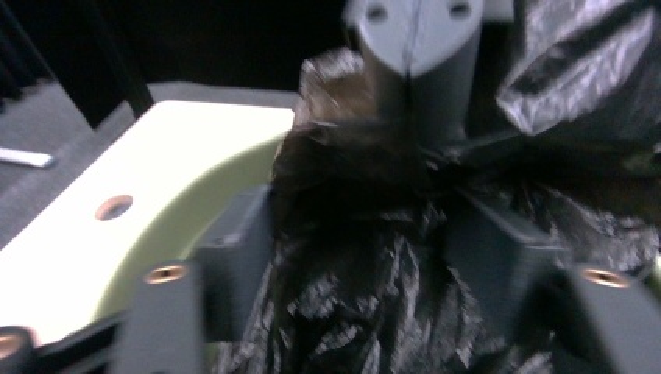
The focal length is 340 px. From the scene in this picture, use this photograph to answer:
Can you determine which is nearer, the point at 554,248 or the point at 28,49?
the point at 554,248

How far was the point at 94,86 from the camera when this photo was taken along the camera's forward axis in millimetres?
1362

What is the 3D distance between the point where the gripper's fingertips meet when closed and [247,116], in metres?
0.490

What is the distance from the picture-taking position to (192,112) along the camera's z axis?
575mm

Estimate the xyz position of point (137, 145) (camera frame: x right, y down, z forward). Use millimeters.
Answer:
(-296, -64, 518)

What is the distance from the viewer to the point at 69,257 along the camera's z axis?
1.229ft

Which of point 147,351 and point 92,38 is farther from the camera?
point 92,38

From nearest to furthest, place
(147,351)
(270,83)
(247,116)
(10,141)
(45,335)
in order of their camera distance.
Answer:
(147,351), (45,335), (247,116), (270,83), (10,141)

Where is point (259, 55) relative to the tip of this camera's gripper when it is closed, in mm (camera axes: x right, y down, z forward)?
(-273, -498, 1139)

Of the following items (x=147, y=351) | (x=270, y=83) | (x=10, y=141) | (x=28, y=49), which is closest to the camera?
(x=147, y=351)

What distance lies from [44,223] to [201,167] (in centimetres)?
19.6

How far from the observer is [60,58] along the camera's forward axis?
4.015 ft

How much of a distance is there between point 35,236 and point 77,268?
9.0cm

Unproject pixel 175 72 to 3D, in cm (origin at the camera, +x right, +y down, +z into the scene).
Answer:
(-67.9, -50.3, 147.3)

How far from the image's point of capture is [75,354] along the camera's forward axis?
0.059m

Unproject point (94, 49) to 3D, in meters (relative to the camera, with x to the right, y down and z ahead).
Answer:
(-0.922, -0.540, 1.310)

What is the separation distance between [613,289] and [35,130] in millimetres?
2363

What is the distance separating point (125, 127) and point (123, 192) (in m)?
1.556

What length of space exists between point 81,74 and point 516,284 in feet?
5.439

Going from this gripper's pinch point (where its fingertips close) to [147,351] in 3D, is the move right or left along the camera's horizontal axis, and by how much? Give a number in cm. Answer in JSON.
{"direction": "left", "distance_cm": 3.6}

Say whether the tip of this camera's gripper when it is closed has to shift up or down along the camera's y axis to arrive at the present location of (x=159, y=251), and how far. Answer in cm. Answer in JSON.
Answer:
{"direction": "down", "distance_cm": 6.2}

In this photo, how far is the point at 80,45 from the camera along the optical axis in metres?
1.264

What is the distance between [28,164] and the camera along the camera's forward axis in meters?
1.533

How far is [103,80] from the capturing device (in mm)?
1384

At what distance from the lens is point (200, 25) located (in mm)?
1250

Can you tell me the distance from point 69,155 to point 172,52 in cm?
74.8

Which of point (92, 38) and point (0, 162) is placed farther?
point (0, 162)
